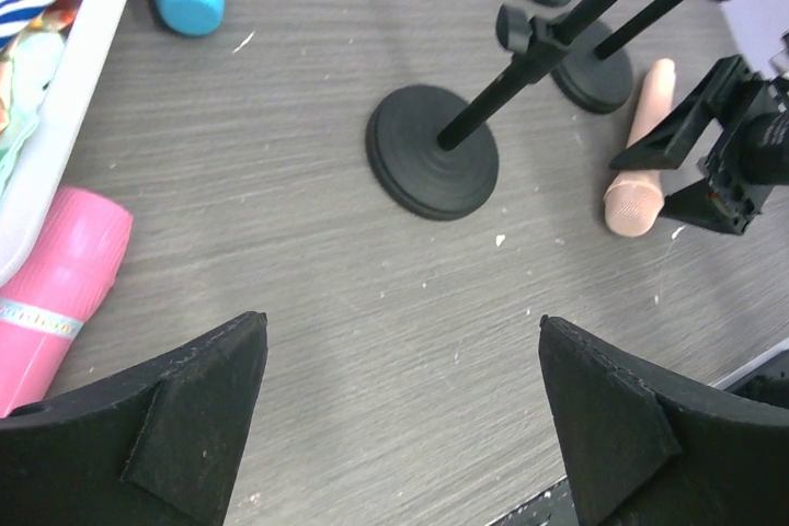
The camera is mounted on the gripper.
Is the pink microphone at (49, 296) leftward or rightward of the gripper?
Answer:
Left
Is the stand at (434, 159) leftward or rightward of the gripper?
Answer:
Right
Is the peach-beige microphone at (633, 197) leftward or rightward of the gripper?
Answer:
Right
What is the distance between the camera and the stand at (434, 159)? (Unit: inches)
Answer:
14.0 in
